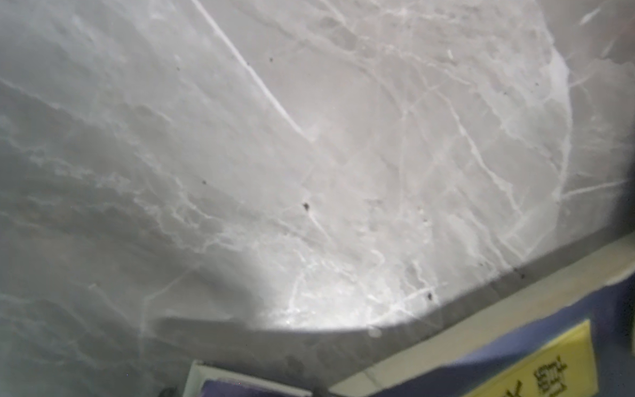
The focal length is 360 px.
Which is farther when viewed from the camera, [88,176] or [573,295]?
[573,295]

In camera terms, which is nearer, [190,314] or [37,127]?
[37,127]

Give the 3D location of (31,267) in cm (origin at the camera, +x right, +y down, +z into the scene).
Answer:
(-7.4, 1.7, 8.0)

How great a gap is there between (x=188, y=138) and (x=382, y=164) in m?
0.06

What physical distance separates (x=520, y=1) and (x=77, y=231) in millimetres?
164

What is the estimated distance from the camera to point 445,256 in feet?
0.46

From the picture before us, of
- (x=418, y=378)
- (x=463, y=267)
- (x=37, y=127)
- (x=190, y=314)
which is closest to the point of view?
(x=37, y=127)

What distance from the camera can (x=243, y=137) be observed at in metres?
0.10

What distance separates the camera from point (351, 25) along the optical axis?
0.12m

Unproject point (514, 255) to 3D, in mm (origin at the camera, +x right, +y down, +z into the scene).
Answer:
(73, 21, 155)

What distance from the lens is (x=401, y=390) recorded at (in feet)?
0.40

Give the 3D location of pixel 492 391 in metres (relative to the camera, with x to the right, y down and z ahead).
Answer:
(0.059, 0.063, 0.137)

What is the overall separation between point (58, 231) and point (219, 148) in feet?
0.16

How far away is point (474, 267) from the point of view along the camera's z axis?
146 mm

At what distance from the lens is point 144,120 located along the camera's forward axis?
0.296 ft

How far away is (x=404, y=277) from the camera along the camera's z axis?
0.13m

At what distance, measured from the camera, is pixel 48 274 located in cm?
8.2

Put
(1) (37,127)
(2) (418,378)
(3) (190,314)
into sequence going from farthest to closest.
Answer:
(2) (418,378) > (3) (190,314) > (1) (37,127)

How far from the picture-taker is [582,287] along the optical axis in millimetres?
154

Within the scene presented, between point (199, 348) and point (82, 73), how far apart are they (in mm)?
79

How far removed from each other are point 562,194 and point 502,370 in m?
0.07

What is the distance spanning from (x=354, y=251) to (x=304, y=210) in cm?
2.2

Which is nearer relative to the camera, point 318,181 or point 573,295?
point 318,181
